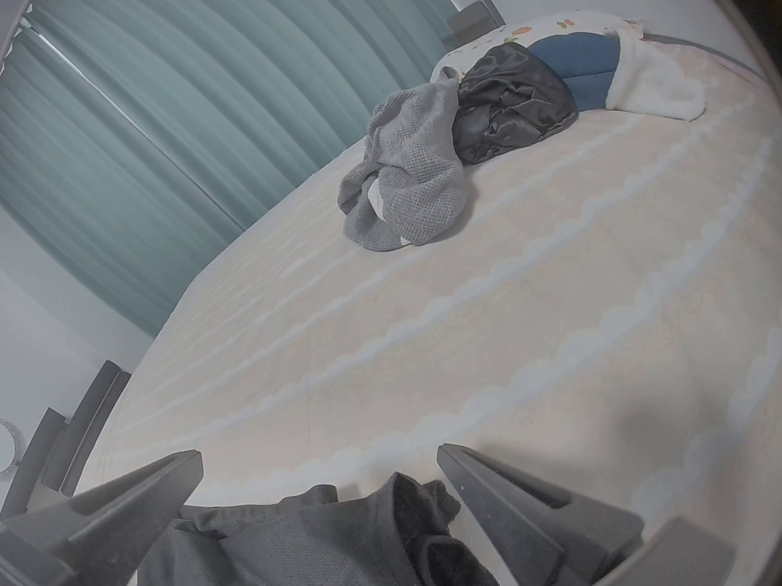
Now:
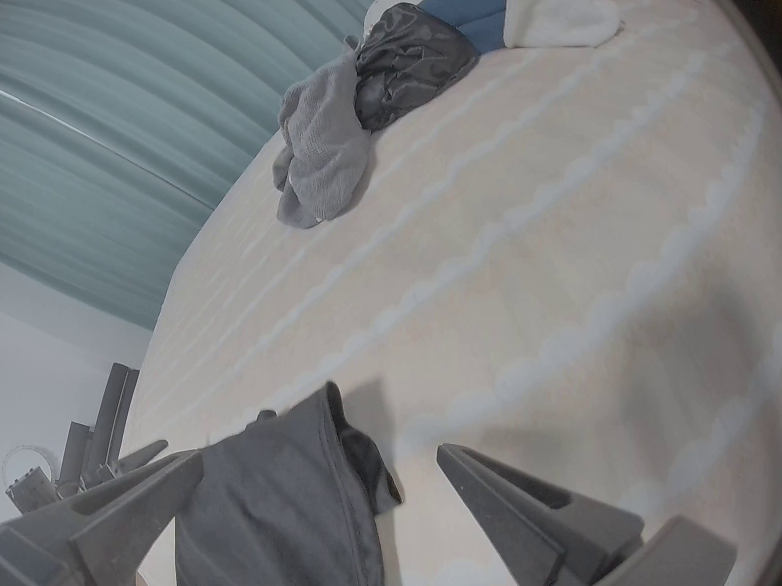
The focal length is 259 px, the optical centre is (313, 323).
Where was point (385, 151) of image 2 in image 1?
[487, 183]
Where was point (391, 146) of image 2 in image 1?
[495, 179]
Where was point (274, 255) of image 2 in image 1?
[333, 275]
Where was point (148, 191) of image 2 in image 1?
[184, 196]
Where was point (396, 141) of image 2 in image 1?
[501, 176]
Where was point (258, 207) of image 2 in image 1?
[307, 227]
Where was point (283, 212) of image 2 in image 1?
[354, 228]
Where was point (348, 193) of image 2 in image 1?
[453, 216]
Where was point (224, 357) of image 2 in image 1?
[245, 388]
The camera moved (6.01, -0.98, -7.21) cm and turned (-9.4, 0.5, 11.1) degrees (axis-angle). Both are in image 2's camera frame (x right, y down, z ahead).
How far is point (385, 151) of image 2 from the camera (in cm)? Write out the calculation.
Same point in image 1: (487, 183)
Lens distortion: too large to triangulate
Estimated depth ~ 26.1 cm
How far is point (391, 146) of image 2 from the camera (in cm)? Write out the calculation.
Same point in image 1: (495, 179)
Lens distortion: too large to triangulate
Estimated depth ~ 25.3 cm
